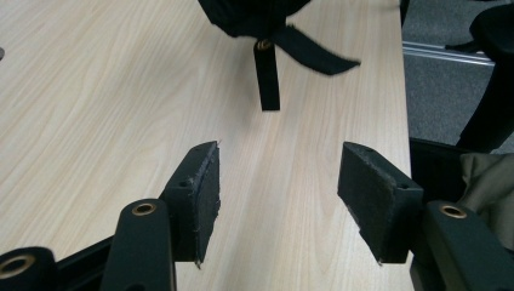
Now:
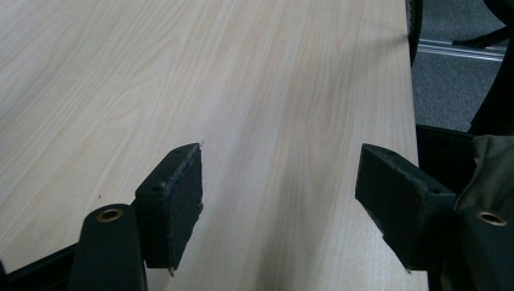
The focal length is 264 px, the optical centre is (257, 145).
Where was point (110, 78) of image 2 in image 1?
[138, 109]
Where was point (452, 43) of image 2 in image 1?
[445, 47]
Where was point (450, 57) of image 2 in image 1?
[442, 61]
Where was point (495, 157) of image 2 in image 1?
[479, 176]
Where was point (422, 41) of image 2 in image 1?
[415, 45]
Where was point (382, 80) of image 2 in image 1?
[382, 115]
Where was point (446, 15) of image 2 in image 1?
[440, 18]
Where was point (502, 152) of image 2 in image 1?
[485, 171]
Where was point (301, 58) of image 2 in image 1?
[310, 92]
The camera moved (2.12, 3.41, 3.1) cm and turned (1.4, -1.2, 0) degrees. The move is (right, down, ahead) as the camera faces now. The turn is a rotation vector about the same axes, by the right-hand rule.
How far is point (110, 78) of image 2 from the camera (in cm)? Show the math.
Match in image 1: (138, 109)
Lens distortion: small
Corrected for the turn = (138, 109) rotated by (-1.4, 1.2, 0) degrees = (145, 116)
Shift in y = 116 − 78 = 38 px
Pixels from centre = 116 − 145 = -29 px
Depth = (focal length × move down − pixels from centre × move ahead) / shift = (264 × 3.41 − (-29) × 3.1) / 38 = (900.24 − (-89.9)) / 38 = 990.14 / 38 = 26.1 cm
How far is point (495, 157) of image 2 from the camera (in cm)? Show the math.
Match in image 1: (479, 176)
Lens distortion: small
Corrected for the turn = (479, 176) rotated by (-1.4, 1.2, 0) degrees = (489, 183)
Shift in y = 183 − 157 = 26 px
Pixels from centre = 183 − 145 = 38 px
Depth = (focal length × move down − pixels from centre × move ahead) / shift = (264 × 3.41 − 38 × 3.1) / 26 = (900.24 − 117.8) / 26 = 782.44 / 26 = 30.1 cm
